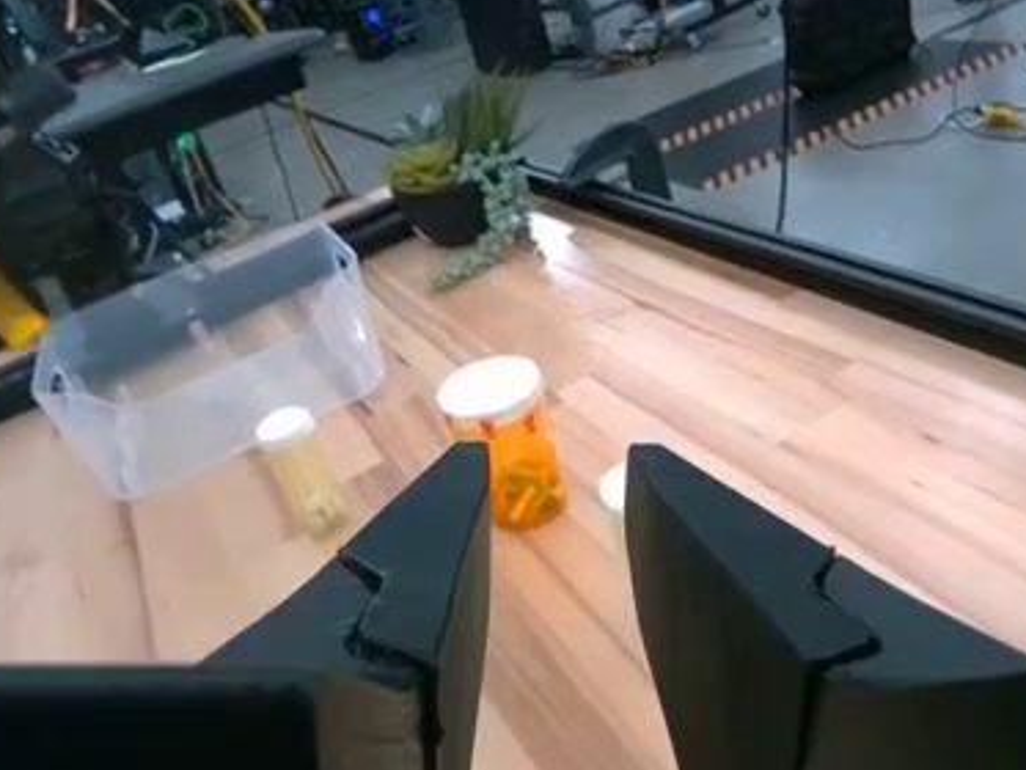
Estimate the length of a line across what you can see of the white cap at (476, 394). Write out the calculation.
Real size ≈ 4.6 cm
Opposite edges: (437, 405), (539, 379)
Apparent size = √((539 − 437)² + (405 − 379)²) = 105 px
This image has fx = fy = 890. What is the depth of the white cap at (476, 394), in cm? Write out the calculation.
Distance = focal length × real size / apparent size = 890 × 4.6 / 105 = 39.0 cm
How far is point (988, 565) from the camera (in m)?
0.315
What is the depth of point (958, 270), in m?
2.125
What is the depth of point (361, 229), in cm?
80.2
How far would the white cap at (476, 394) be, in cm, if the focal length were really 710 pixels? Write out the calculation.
Distance = focal length × real size / apparent size = 710 × 4.6 / 105 = 31.1 cm
